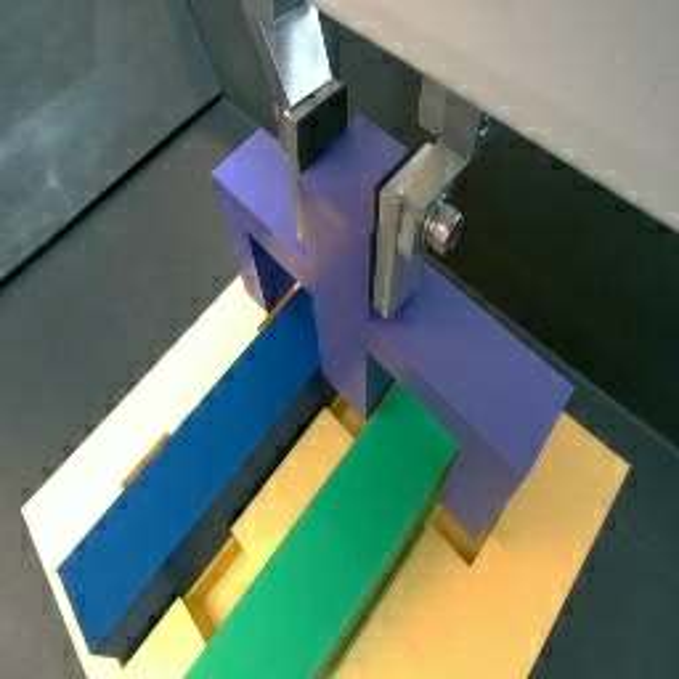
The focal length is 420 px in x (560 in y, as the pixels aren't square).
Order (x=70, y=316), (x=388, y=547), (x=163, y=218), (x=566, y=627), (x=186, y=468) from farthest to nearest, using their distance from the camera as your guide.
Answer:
(x=163, y=218), (x=70, y=316), (x=566, y=627), (x=186, y=468), (x=388, y=547)

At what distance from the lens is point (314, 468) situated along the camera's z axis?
0.219m

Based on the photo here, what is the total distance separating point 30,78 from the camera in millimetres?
398

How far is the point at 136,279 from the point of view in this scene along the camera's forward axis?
37.1 cm

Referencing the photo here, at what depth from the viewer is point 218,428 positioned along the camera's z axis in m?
0.207

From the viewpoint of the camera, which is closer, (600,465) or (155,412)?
(600,465)

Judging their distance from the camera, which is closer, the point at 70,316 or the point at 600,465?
the point at 600,465

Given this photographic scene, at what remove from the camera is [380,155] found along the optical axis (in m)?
0.137

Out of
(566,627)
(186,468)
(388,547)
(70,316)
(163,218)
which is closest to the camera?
(388,547)

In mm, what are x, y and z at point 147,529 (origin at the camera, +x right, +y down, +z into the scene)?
(-85, 66, 190)

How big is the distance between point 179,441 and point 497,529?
0.519ft

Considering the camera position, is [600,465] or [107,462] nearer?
[600,465]

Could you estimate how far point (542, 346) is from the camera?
28.9 cm

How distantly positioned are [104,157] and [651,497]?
0.504 metres

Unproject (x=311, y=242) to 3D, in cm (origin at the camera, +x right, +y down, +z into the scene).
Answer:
(-0.8, -2.7, 15.5)

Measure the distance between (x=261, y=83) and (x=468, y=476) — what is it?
354 millimetres

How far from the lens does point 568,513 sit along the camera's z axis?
19.4 cm

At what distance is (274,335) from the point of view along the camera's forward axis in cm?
22.6

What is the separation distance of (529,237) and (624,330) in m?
0.067

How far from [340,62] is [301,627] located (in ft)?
0.957

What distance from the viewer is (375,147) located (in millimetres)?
139

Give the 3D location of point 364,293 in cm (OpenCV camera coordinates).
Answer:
(1.1, -1.2, 14.3)

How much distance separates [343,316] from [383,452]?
0.184 feet
